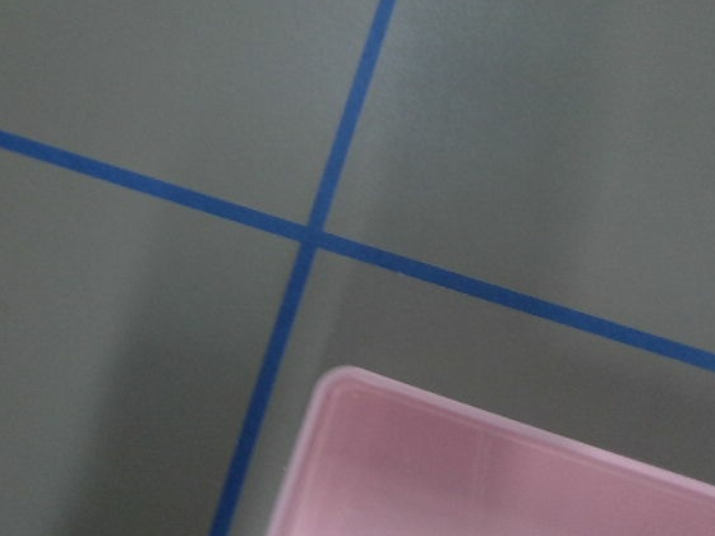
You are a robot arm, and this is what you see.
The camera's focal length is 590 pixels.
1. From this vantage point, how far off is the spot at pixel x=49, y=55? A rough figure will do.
14in.
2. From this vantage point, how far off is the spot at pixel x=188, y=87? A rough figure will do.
14in.
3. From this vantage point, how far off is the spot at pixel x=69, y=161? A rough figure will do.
14in.
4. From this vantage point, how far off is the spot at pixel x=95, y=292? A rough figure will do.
13in.
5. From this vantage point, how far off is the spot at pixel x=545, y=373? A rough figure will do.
14in.
